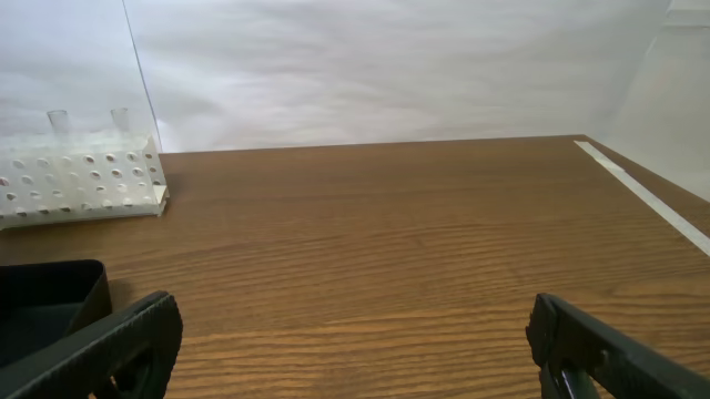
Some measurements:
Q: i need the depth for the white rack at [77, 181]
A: The camera is 0.405 m from the white rack at [77, 181].
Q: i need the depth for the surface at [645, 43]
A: The camera is 0.624 m from the surface at [645, 43].
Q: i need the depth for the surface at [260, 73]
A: The camera is 0.559 m from the surface at [260, 73].
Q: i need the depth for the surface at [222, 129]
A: The camera is 0.593 m from the surface at [222, 129].
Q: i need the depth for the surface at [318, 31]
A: The camera is 0.540 m from the surface at [318, 31].
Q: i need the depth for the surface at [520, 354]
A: The camera is 0.292 m from the surface at [520, 354].
